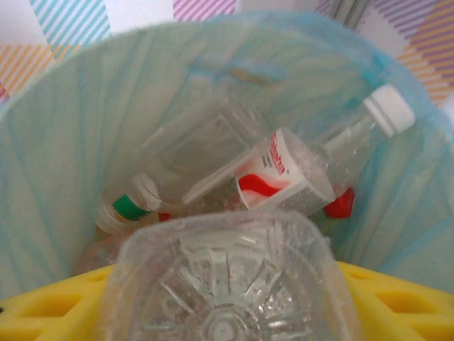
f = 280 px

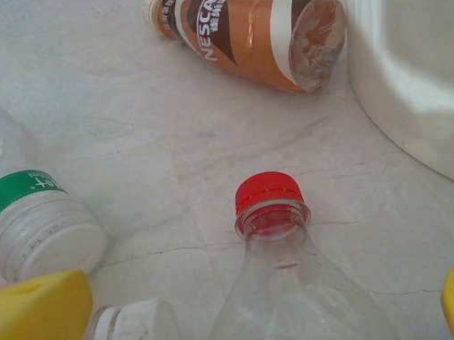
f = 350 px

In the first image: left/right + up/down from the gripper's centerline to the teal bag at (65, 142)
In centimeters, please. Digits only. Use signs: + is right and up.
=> -10.3, 1.1
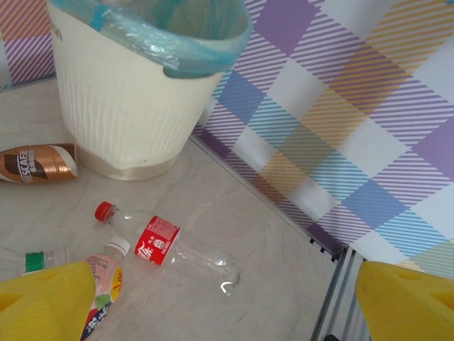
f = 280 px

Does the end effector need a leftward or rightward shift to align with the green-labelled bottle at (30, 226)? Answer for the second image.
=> left
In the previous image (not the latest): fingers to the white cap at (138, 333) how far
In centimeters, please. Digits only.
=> 4.4
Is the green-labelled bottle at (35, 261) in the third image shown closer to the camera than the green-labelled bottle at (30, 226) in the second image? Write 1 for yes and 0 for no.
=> 0
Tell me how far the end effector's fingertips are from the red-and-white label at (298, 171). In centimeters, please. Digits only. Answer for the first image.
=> 11.0
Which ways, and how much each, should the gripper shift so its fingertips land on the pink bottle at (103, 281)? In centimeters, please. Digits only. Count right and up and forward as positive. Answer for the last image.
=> -14.5, -19.4, 17.5
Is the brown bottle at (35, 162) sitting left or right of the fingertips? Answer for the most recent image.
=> left
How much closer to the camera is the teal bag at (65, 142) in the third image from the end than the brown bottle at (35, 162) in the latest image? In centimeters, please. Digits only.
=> 22.7
